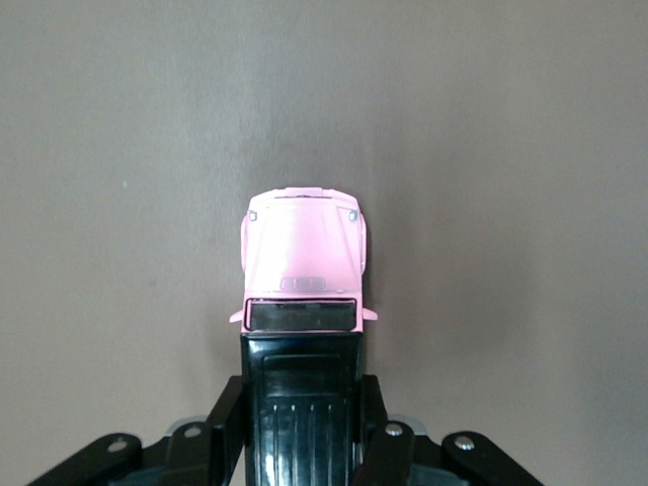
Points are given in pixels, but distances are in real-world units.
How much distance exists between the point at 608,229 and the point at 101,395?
253 mm

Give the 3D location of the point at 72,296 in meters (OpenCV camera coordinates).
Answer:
(-0.120, 0.023, 0.183)

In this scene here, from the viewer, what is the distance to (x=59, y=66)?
0.561 feet

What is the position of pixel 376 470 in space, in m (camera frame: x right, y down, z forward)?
(0.011, 0.052, 0.091)

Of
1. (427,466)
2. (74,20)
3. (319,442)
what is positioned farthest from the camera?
(74,20)

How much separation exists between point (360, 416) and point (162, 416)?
107 mm

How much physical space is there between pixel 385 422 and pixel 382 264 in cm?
7.8

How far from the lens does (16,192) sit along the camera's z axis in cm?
17.7

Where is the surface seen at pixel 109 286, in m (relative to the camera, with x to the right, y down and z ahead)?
(-0.102, 0.018, 0.182)

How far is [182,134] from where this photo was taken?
0.17 meters

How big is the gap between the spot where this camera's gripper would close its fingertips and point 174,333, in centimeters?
6.9

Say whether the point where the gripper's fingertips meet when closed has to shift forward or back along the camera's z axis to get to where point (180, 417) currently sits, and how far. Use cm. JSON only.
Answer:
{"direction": "forward", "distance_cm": 2.6}

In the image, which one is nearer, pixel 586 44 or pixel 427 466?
pixel 427 466

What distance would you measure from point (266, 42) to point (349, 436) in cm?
16.6

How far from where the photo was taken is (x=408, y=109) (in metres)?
0.17

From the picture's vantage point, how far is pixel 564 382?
0.19m

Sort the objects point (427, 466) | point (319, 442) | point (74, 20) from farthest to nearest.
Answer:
1. point (74, 20)
2. point (319, 442)
3. point (427, 466)

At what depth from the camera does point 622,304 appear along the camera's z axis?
0.18m

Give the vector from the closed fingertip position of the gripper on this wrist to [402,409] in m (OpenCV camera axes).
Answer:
(0.047, 0.017, 0.026)

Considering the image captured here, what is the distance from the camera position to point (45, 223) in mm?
179

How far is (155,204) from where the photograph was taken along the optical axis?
0.18m

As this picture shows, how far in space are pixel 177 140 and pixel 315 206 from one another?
72 mm

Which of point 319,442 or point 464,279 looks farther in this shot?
point 464,279

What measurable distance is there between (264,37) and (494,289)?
154 mm

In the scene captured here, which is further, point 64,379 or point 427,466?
point 64,379

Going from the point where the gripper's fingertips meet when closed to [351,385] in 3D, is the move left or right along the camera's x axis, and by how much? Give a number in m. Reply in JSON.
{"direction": "right", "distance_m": 0.019}

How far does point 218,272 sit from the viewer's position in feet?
0.60
